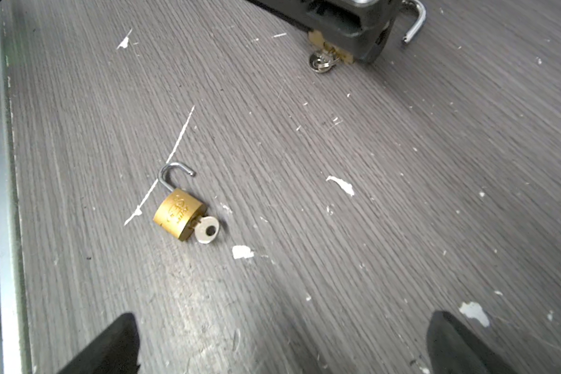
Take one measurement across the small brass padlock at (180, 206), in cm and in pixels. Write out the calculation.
Physical span ≈ 2.5 cm
Edges: (153, 220), (196, 199)
Span in the image = √((196 − 153)² + (220 − 199)²) = 48 px
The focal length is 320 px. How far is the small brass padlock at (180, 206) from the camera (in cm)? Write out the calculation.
Distance = focal length × physical span ÷ span in the image = 320 × 2.5 ÷ 48 = 16.7 cm
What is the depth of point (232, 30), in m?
0.236
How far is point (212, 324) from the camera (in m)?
0.150
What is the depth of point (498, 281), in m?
0.135
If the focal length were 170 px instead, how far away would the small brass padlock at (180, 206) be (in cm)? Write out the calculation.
Distance = focal length × physical span ÷ span in the image = 170 × 2.5 ÷ 48 = 8.9 cm
